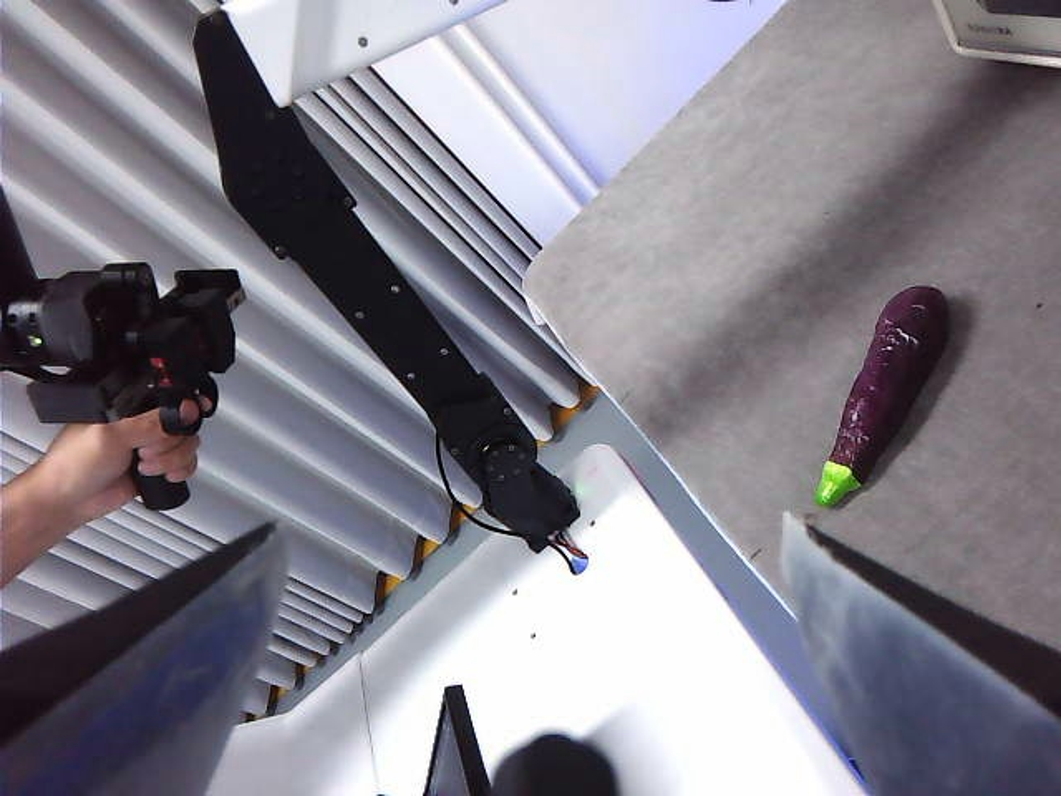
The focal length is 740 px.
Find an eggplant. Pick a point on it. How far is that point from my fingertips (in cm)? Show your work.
Where the fingertips would meet: pixel (542, 539), depth ≈ 13.4 cm
Eggplant: pixel (907, 340), depth ≈ 49.7 cm
Ahead = object depth - fingertip depth = 49.7 - 13.4 = 36.3 cm
Right of the fingertips ≈ 24.1 cm
Down from the fingertips ≈ -6.2 cm
Straight-line distance = √(ahead² + right² + down²) = √(36.3² + 24.1² + (-6.2)²) = 44.0 cm
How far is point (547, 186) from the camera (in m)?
1.602
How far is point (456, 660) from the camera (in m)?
0.642
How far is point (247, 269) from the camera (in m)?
1.478
